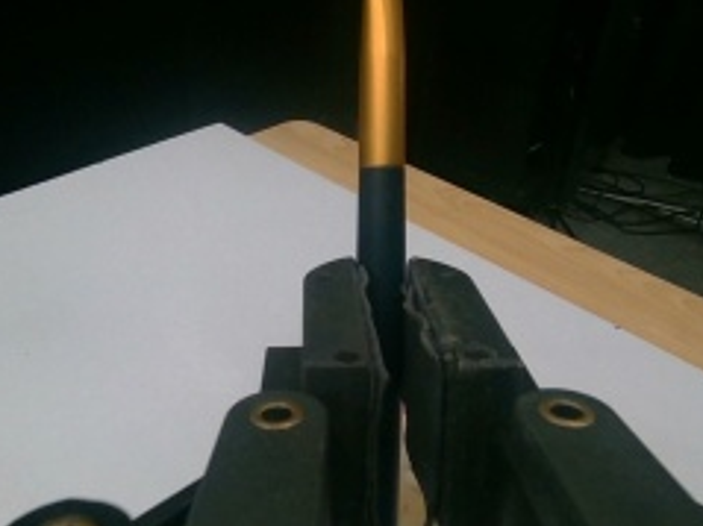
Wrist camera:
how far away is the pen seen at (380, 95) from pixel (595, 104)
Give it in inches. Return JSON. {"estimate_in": 64.3}
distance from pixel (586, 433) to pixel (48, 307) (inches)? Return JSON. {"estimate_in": 15.0}
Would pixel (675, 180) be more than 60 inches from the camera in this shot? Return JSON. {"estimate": true}
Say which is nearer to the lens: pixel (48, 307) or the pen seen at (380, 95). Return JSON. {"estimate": "pen seen at (380, 95)"}
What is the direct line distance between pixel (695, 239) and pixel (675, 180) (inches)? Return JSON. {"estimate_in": 12.7}
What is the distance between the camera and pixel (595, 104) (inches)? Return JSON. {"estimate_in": 61.8}
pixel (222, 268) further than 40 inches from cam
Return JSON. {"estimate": false}
